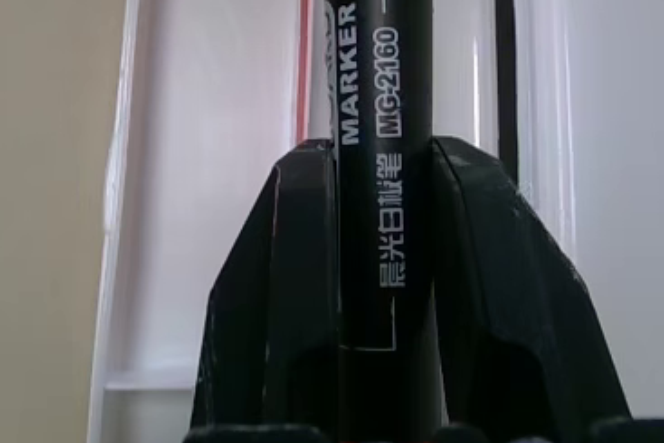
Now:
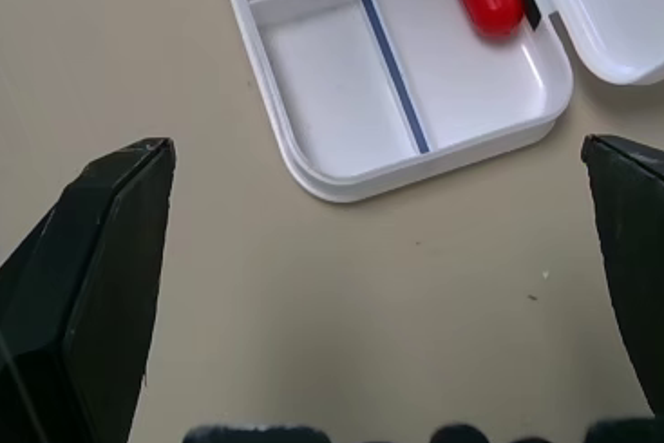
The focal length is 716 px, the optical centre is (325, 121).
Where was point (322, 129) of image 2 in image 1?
out of view
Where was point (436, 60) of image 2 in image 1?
out of view
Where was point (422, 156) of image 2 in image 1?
out of view
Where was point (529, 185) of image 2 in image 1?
out of view
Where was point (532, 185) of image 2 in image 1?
out of view
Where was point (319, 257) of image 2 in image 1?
out of view
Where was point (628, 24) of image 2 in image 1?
out of view
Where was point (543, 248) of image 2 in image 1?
out of view
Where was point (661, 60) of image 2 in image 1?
out of view
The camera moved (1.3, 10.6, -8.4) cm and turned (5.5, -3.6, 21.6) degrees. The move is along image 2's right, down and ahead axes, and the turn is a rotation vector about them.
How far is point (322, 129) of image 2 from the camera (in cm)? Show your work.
Match in image 1: out of view, so can't triangulate
Estimated depth ~ 21.1 cm
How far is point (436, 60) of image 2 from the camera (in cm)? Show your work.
Match in image 1: out of view, so can't triangulate
Estimated depth ~ 21.9 cm
